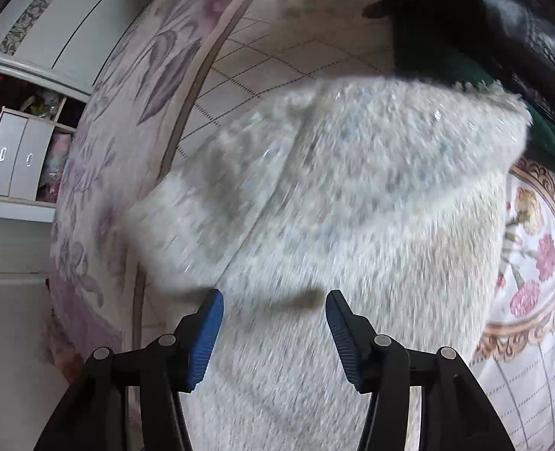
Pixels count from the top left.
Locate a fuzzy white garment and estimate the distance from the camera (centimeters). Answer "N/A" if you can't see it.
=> [352, 204], 11 cm
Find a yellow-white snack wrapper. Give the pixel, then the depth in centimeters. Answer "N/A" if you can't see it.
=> N/A
